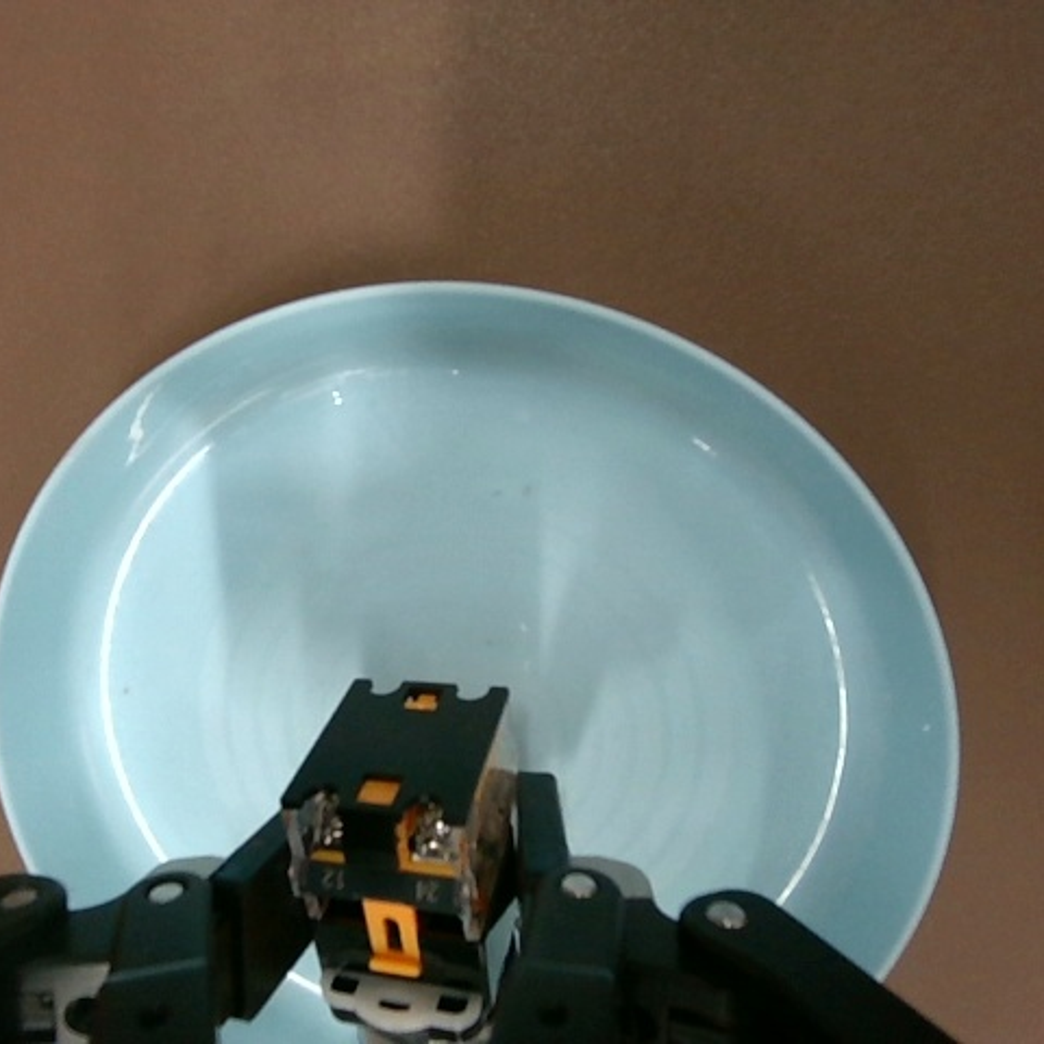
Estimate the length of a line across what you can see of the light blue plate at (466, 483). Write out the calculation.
True size ≈ 17.4 cm
Edge pixels: (8, 569), (946, 652)
Apparent size = sqrt((946 - 8)^2 + (652 - 569)^2) = 942 px
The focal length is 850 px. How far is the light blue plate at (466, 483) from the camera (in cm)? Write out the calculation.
Distance = focal length * true size / apparent size = 850 * 17.4 / 942 = 15.7 cm
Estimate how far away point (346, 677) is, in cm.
17.2
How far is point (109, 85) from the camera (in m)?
0.15
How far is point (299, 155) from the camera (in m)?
0.15
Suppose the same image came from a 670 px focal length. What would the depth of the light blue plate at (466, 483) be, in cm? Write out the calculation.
Distance = focal length * true size / apparent size = 670 * 17.4 / 942 = 12.4 cm
